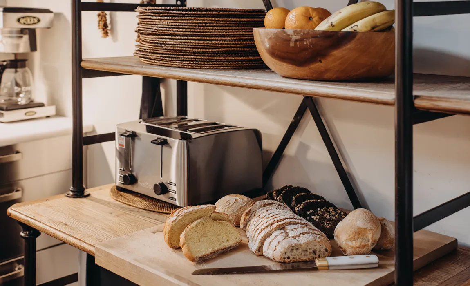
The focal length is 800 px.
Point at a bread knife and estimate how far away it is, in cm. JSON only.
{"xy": [301, 265], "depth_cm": 150.3}
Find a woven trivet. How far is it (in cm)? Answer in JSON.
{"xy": [197, 9], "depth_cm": 169.7}
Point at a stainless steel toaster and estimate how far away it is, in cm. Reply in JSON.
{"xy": [187, 159], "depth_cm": 178.3}
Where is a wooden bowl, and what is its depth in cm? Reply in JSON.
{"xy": [326, 54], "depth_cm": 143.0}
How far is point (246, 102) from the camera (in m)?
2.024
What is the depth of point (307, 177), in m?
1.911
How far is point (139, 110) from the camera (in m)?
2.285
